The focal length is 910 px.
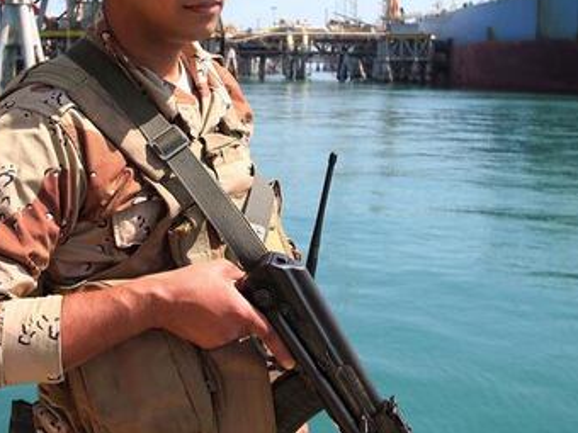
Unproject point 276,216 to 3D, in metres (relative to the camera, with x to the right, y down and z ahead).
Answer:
(-0.03, 0.00, 1.84)

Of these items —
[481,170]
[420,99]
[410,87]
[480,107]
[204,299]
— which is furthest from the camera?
[410,87]

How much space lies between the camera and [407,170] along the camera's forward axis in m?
20.4

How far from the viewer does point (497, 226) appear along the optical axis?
1397 centimetres

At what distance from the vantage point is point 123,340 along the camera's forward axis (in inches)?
57.2

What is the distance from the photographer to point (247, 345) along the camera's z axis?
1.60 metres

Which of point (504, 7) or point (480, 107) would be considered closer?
point (480, 107)

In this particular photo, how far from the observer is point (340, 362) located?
1.61 meters

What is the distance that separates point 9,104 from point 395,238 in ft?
38.4

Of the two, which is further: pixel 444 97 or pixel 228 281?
pixel 444 97

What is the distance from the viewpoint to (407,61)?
72.1 m

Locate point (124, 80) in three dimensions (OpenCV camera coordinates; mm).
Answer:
(-294, -244, 1607)

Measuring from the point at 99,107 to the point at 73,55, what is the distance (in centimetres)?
14

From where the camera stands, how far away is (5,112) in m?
1.46

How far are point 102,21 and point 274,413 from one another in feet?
2.64

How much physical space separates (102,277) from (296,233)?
10.8 metres

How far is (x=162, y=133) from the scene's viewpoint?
157 centimetres

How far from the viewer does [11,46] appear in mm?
24816

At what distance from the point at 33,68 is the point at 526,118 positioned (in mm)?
35215

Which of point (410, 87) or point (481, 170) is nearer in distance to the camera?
point (481, 170)

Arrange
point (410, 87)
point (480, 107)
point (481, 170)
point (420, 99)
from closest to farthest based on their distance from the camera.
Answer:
point (481, 170), point (480, 107), point (420, 99), point (410, 87)

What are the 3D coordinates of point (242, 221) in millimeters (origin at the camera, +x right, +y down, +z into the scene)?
(-81, 9, 1544)

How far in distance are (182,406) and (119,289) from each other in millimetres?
244
